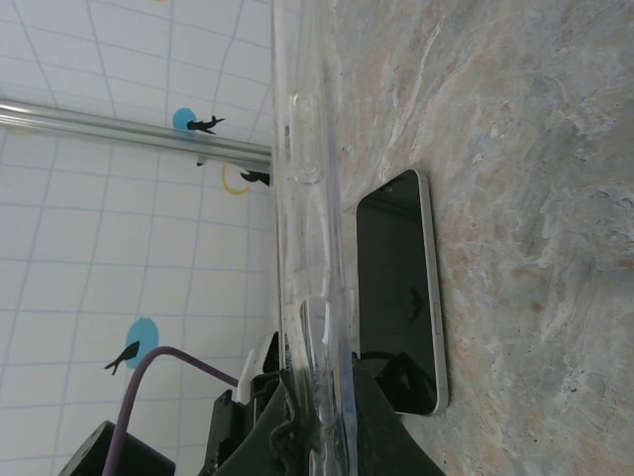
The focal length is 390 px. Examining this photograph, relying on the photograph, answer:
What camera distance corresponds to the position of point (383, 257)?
0.888 ft

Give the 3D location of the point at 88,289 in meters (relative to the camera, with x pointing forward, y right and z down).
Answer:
(0.630, -0.380, 0.083)

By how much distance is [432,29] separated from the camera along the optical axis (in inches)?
10.16

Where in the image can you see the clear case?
(308, 198)

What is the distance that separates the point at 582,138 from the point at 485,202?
0.177 feet

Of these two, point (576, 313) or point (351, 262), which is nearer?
point (576, 313)

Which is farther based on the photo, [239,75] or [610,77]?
[239,75]

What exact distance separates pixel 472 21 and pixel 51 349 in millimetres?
687

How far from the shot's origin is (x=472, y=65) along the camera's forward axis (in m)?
0.217

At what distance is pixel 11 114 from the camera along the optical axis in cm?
63.9

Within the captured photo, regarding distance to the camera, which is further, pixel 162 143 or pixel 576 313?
pixel 162 143

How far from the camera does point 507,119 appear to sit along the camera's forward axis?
0.188 metres

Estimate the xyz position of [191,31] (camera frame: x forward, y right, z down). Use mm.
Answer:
(519, -174, -280)

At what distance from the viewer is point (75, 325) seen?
0.608 meters

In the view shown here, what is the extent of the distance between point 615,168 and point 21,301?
0.737m

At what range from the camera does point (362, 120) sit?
0.354m

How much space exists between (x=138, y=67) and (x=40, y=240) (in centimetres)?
32.0

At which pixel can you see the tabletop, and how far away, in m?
(515,149), 0.181 m

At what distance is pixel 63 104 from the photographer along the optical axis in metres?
0.658
